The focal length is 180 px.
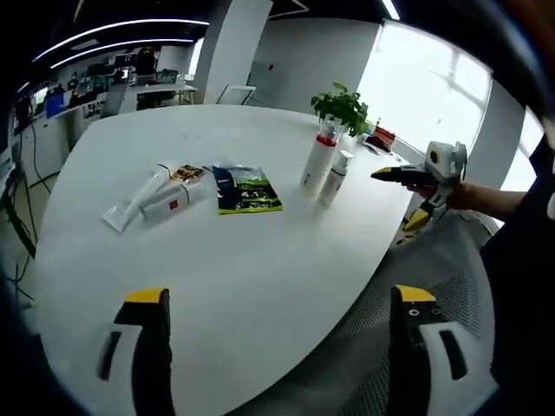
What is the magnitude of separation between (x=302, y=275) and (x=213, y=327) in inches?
5.44

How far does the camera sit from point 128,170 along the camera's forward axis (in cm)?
30.4

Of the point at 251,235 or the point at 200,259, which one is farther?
the point at 251,235

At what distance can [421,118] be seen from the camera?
5.324 ft

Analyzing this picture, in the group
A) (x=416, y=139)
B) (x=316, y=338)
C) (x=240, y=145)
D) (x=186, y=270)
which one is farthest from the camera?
(x=416, y=139)

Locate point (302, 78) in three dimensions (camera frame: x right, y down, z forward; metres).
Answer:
(0.352, -2.158, 2.500)

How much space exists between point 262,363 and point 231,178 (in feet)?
1.082

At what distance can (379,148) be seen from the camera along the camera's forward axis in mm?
1366

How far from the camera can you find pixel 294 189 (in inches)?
16.22

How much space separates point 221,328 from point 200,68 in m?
3.317

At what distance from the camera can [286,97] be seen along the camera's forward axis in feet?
9.258

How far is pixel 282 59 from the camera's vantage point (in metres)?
2.562

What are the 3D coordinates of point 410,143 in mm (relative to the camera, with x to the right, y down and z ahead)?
(1709, -844, 1866)

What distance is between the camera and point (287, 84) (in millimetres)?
2712

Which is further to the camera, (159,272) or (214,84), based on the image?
(214,84)

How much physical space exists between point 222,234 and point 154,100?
3480 mm

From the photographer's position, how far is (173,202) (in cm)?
25.3
